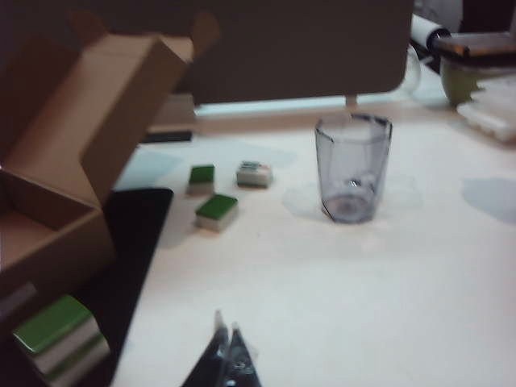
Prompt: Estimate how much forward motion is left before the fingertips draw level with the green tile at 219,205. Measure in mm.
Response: 293 mm

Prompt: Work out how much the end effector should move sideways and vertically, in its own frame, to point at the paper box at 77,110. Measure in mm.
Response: left: 220 mm, then down: 66 mm

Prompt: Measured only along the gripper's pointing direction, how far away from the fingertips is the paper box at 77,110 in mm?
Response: 361 mm

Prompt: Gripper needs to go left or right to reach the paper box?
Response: left

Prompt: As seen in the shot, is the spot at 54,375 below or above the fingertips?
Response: below

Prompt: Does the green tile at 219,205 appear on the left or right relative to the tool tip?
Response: left

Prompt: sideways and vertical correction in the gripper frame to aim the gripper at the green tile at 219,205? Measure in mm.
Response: left: 47 mm, then down: 154 mm

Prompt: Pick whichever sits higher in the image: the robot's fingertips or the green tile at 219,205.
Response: the green tile at 219,205

